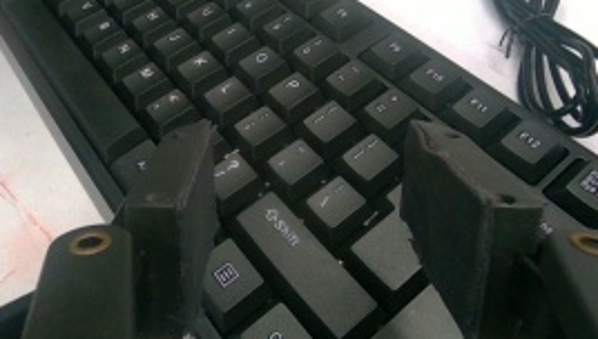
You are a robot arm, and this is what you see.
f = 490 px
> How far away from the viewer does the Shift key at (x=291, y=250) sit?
about 14.0 cm
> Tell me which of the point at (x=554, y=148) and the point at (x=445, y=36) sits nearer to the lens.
the point at (x=554, y=148)
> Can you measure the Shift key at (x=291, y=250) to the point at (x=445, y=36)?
about 13.3 cm
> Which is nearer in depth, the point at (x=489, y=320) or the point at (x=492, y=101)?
the point at (x=489, y=320)
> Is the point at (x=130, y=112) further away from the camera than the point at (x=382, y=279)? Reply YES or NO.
YES
